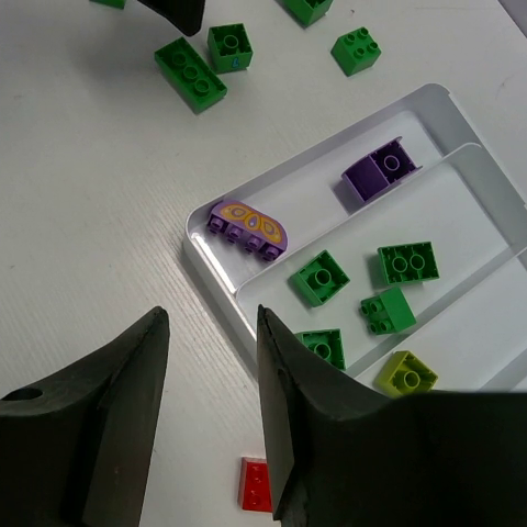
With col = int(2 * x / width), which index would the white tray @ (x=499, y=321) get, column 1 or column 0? column 1
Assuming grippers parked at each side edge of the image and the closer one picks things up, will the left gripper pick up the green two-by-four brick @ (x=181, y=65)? yes
